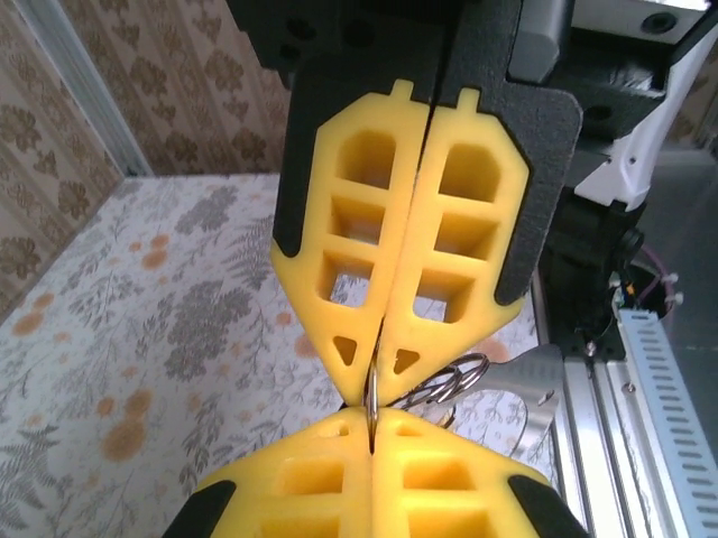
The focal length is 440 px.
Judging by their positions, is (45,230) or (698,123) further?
(45,230)

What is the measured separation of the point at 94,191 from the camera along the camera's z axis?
80.4 centimetres

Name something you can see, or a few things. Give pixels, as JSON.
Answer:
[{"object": "keyring", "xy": [370, 395]}]

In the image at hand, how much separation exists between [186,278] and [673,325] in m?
0.608

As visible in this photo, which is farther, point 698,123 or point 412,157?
point 698,123

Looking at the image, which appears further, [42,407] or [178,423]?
[42,407]

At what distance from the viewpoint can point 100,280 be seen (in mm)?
636

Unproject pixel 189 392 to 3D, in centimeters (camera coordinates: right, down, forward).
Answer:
(-19.5, 13.8, 48.8)

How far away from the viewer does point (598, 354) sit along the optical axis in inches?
17.90

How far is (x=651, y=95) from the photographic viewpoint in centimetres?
9.8

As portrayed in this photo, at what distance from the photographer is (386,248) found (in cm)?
8.5

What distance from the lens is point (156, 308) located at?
1.910 ft

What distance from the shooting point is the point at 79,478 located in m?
0.435

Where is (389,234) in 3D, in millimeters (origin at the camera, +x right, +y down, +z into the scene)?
(5, -7, 85)

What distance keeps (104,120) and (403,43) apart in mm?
891

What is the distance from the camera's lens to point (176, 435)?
0.455 meters

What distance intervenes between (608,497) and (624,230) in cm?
23.5

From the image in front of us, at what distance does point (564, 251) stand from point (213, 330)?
41.5 cm
